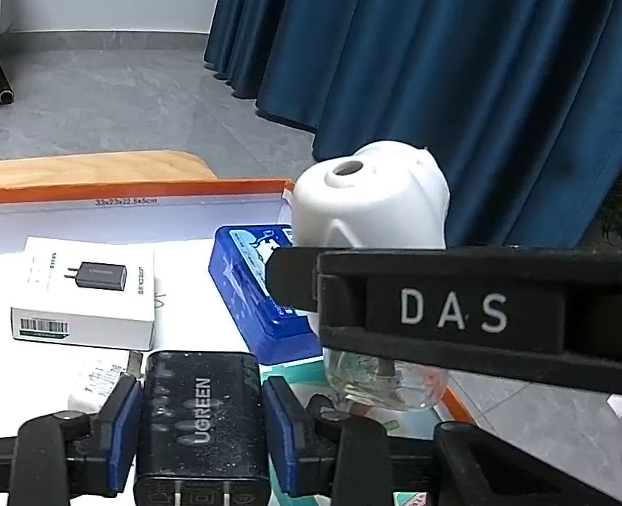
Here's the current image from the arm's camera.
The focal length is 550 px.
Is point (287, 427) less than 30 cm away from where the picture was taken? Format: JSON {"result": true}
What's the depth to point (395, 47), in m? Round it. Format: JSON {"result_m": 1.19}
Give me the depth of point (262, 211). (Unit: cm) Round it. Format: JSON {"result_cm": 38}
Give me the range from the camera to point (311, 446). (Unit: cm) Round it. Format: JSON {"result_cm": 11}
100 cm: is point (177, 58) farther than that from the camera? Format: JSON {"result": true}
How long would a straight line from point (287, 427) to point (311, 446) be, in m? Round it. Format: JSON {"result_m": 0.01}
